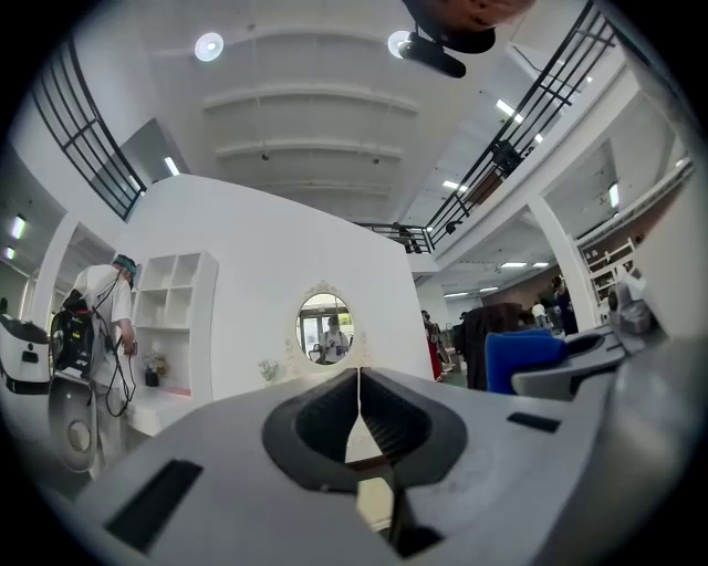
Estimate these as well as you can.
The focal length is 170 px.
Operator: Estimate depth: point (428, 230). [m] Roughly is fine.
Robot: 4.28 m, roughly.
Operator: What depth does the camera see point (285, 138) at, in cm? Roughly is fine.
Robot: Roughly 337 cm from the viewpoint.
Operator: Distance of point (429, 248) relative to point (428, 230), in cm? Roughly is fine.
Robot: I'd say 71 cm.
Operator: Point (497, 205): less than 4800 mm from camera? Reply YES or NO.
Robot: YES
